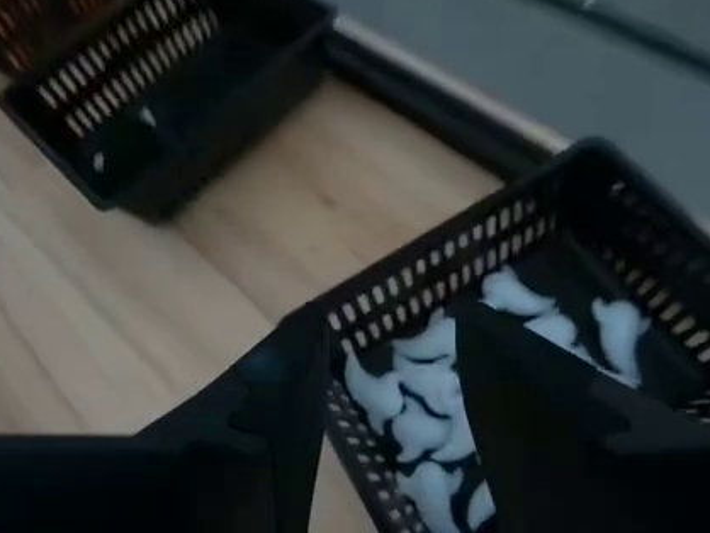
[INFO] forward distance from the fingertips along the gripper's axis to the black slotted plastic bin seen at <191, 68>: 27 cm
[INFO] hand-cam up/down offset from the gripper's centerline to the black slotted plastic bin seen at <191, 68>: up by 3 cm
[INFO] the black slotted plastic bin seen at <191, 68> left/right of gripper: left
